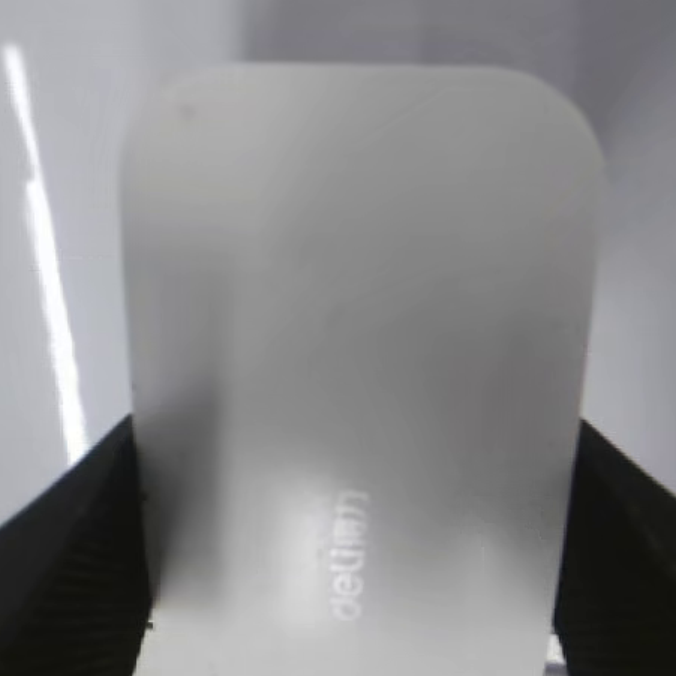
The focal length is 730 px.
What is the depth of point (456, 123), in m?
0.094
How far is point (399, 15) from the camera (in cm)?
16.1
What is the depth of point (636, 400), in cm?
19.1
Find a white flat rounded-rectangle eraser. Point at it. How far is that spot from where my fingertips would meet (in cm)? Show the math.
Where the fingertips would meet: pixel (348, 459), depth ≈ 12.1 cm
White flat rounded-rectangle eraser: pixel (360, 363), depth ≈ 10.1 cm
Forward = object depth - fingertip depth = 10.1 - 12.1 = -2.0 cm
Right of the fingertips ≈ 0.2 cm
Down from the fingertips ≈ -1.7 cm
Distance = sqrt(forward^2 + right^2 + down^2) = sqrt((-2.0)^2 + 0.2^2 + (-1.7)^2) = 2.6 cm
